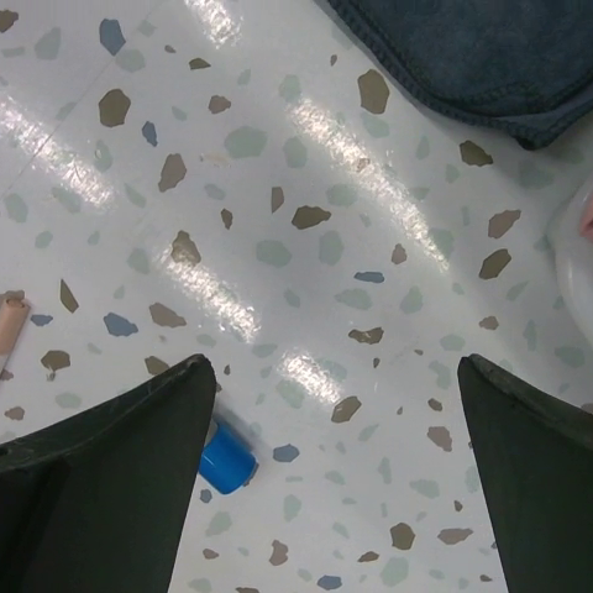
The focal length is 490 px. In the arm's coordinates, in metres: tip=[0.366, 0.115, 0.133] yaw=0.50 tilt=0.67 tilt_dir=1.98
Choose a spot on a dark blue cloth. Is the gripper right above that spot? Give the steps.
Dark blue cloth: at (515, 67)
Where the gripper would land: (321, 289)
Error right in the image ≈ 0.095 m
Error up in the image ≈ 0.113 m
Image right, in the arm's axes = (cos(yaw), sin(yaw)) = (cos(0.50), sin(0.50)) = (0.878, 0.479)
Image up, in the arm's axes = (-sin(yaw), cos(yaw)) = (-0.479, 0.878)
Move = error right × image right + error up × image up = 0.095 × (0.878, 0.479) + 0.113 × (-0.479, 0.878) = (0.029, 0.145) m
Goal = tip + move = (0.366, 0.115) + (0.029, 0.145) = (0.395, 0.260) m
Distance to move = √(0.029² + 0.145²) = 0.148 m
Lined up (within 0.02 m)? 0.148 ≥ 0.02, so no
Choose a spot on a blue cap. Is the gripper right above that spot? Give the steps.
Blue cap: at (226, 466)
Where the gripper would land: (321, 289)
Error right in the image ≈ -0.053 m
Error up in the image ≈ -0.094 m
Image right, in the arm's axes = (cos(yaw), sin(yaw)) = (cos(0.50), sin(0.50)) = (0.878, 0.479)
Image up, in the arm's axes = (-sin(yaw), cos(yaw)) = (-0.479, 0.878)
Move = error right × image right + error up × image up = -0.053 × (0.878, 0.479) + (-0.094) × (-0.479, 0.878) = (-0.002, -0.108) m
Goal = tip + move = (0.366, 0.115) + (-0.002, -0.108) = (0.364, 0.007) m
Distance to move = √((-0.002)² + (-0.108)²) = 0.108 m
Lined up (within 0.02 m)? 0.108 ≥ 0.02, so no
